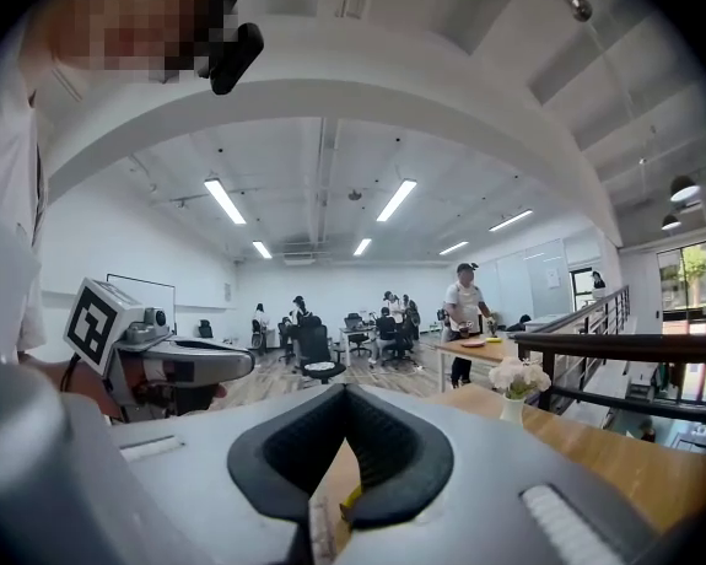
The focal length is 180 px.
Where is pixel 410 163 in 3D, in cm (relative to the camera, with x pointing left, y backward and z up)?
(-107.0, -304.5, 218.0)

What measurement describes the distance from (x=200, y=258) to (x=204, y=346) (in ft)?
16.582

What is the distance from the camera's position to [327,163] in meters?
2.776

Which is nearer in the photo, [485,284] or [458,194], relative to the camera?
[458,194]

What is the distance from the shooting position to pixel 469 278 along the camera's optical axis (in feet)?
7.042

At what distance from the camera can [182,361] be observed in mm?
119

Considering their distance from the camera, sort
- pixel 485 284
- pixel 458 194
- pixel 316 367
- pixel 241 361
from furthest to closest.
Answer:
pixel 485 284, pixel 458 194, pixel 316 367, pixel 241 361

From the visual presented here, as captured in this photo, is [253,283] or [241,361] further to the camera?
[253,283]

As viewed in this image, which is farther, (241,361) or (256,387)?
(256,387)

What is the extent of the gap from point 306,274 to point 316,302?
0.970 m

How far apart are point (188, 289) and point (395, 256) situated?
19.501 ft

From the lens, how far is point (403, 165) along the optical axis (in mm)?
3078

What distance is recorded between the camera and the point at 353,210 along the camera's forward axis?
14.638 feet

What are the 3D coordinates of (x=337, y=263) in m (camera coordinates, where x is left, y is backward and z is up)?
(0.516, -5.981, 0.619)

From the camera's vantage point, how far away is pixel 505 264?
15.357 feet

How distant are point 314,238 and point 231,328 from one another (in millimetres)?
3821

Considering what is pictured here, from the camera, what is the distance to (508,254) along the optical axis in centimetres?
451.2

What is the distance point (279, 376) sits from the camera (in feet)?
10.506

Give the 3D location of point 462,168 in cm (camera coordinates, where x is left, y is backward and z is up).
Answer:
(-219.3, -313.2, 228.2)

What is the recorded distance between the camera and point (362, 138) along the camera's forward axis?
242.2 cm

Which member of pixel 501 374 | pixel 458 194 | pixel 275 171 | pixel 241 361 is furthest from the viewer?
pixel 458 194

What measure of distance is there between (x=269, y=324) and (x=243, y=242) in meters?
2.665

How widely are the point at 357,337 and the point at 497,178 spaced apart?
16.781 feet
